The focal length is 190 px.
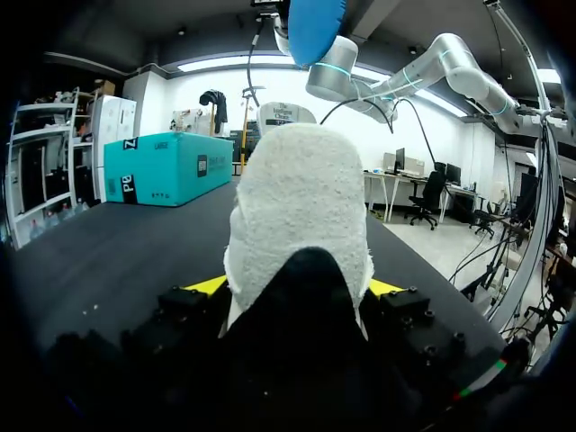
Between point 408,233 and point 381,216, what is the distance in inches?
27.13

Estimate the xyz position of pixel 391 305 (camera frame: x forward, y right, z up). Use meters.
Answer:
(0.063, 0.041, -0.038)

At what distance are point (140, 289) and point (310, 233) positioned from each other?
6.26 inches

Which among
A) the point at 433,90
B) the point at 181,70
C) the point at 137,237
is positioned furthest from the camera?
the point at 181,70

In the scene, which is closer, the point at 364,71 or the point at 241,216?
the point at 241,216

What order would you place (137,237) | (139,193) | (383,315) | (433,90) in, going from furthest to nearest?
1. (433,90)
2. (139,193)
3. (137,237)
4. (383,315)

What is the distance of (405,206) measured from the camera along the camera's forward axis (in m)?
3.25

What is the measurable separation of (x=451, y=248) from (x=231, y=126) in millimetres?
3852

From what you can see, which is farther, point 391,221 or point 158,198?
point 391,221

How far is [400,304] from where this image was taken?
6.2 centimetres

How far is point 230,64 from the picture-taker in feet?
7.62

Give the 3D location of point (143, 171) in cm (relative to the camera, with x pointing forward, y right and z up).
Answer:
(31.9, -32.9, 8.9)

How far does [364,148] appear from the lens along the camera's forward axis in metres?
3.04

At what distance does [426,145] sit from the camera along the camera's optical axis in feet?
9.86

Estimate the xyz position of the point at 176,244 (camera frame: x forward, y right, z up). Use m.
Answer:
(0.203, -0.144, -0.041)

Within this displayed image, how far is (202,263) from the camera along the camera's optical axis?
17.5 centimetres

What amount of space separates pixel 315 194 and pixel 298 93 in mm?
3365

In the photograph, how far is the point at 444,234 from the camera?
90.91 inches

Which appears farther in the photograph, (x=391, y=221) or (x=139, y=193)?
(x=391, y=221)

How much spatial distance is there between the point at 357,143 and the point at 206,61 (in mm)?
2945

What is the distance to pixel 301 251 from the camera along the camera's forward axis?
0.225ft

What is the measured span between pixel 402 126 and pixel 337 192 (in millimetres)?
3887

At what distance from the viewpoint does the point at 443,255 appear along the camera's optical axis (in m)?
1.69
